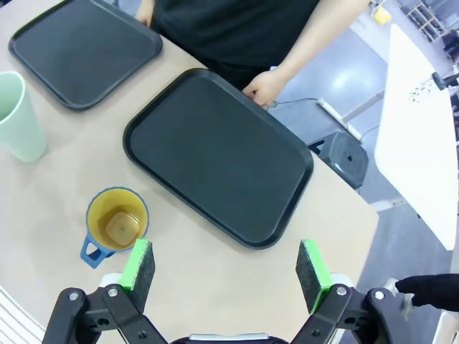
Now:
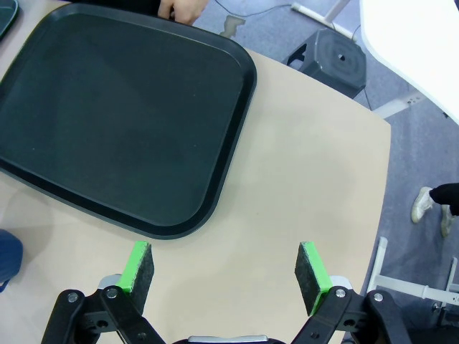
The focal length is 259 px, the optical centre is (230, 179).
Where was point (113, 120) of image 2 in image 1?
[230, 169]
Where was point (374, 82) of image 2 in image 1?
[368, 182]
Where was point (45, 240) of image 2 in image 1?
[162, 231]
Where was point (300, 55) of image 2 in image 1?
[315, 148]
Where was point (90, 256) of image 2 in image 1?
[194, 250]
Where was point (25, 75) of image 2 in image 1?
[167, 109]
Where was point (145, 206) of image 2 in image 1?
[239, 228]
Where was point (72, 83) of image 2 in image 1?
[205, 133]
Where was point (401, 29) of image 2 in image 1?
[401, 151]
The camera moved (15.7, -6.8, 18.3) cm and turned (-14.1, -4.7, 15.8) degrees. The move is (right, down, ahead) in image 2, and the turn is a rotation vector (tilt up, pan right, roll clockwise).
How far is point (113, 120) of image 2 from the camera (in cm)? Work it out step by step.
Same point in image 1: (230, 169)
Lens distortion: too large to triangulate
Estimated depth ≈ 28.2 cm
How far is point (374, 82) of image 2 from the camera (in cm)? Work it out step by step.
Same point in image 1: (368, 182)
Lens distortion: too large to triangulate
Estimated depth ≈ 140.3 cm
